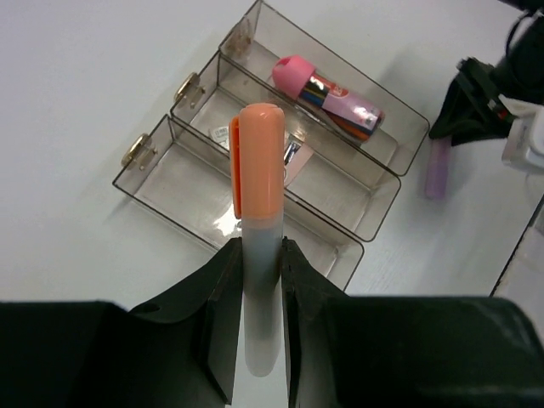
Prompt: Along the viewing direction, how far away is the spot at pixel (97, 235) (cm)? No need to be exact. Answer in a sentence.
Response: The spot at pixel (97, 235) has a depth from the camera of 33 cm.

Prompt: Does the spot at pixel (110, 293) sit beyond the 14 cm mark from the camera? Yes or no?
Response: Yes

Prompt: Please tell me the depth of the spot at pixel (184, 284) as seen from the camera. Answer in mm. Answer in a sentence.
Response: Measured from the camera, the spot at pixel (184, 284) is 92 mm away.

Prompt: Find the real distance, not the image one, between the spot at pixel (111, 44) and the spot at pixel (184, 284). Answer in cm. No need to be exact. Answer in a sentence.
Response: The direct distance between the spot at pixel (111, 44) and the spot at pixel (184, 284) works out to 37 cm.

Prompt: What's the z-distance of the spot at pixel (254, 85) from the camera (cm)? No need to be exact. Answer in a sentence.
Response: From the viewpoint of this photo, the spot at pixel (254, 85) is 39 cm away.

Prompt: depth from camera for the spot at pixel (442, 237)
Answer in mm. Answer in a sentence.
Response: Along the camera's viewing axis, the spot at pixel (442, 237) is 403 mm out.

